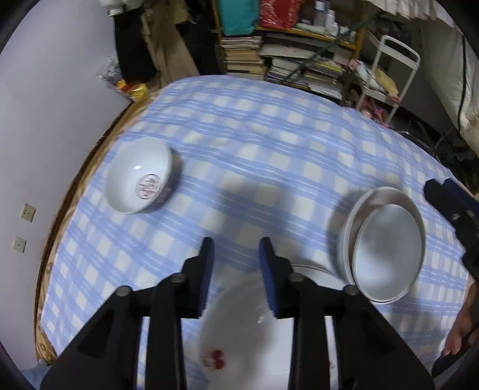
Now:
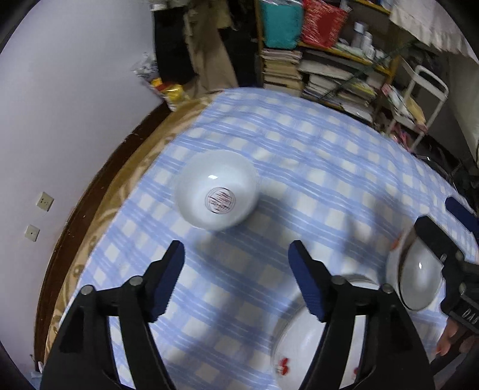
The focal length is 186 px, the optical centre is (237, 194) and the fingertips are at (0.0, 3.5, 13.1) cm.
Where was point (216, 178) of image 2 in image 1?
[142, 166]
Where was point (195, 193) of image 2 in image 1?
[126, 182]
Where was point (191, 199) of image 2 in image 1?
[122, 188]
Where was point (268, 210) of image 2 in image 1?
[188, 190]
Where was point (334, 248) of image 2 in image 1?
[266, 228]
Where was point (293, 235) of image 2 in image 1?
[217, 214]
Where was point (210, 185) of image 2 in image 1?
[140, 174]
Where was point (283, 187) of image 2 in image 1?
[208, 166]
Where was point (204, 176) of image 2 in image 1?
[130, 165]
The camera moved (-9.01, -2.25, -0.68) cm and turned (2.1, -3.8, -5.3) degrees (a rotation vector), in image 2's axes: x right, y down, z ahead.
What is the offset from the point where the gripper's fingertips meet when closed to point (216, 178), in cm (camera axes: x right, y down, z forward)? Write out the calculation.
In image 1: (142, 166)
Lens distortion: too large to triangulate
Estimated depth: about 27.4 cm
Right of the camera = (x - centre x) * depth / focal length = (216 - 237) * 27.4 / 186 = -3.1 cm
Down from the camera = (y - centre y) * depth / focal length = (178 - 194) * 27.4 / 186 = -2.4 cm
From the fingertips = (right, down, depth) - fingertips = (-3.1, -2.4, 27.4) - (0.0, 3.5, 13.1) = (-3.1, -5.9, 14.3) cm
Would the fingertips close on that exact spot? no
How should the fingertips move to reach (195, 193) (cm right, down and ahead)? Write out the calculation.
In image 1: (126, 182)
Lens distortion: too large to triangulate
Estimated depth: about 26.2 cm
Right of the camera = (x - centre x) * depth / focal length = (195 - 237) * 26.2 / 186 = -5.9 cm
Down from the camera = (y - centre y) * depth / focal length = (193 - 194) * 26.2 / 186 = -0.1 cm
From the fingertips = (right, down, depth) - fingertips = (-5.9, -0.1, 26.2) - (0.0, 3.5, 13.1) = (-5.9, -3.6, 13.1) cm
Would the fingertips close on that exact spot? no
